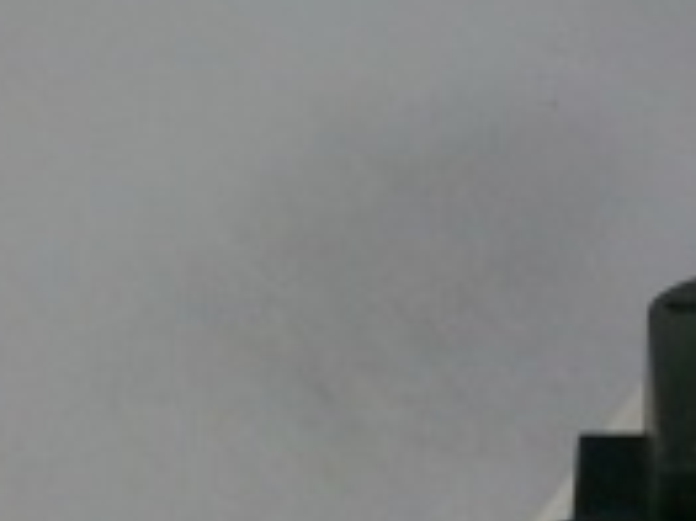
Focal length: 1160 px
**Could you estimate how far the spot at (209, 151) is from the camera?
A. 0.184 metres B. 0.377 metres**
A. 0.184 metres

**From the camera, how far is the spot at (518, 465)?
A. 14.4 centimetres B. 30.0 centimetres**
A. 14.4 centimetres

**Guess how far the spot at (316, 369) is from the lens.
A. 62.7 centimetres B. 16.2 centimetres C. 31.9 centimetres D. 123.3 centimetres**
B. 16.2 centimetres

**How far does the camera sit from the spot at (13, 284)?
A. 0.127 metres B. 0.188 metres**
B. 0.188 metres

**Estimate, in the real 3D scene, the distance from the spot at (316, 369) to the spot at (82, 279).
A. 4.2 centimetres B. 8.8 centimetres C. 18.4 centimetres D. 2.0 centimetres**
A. 4.2 centimetres

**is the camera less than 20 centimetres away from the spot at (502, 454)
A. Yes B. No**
A. Yes

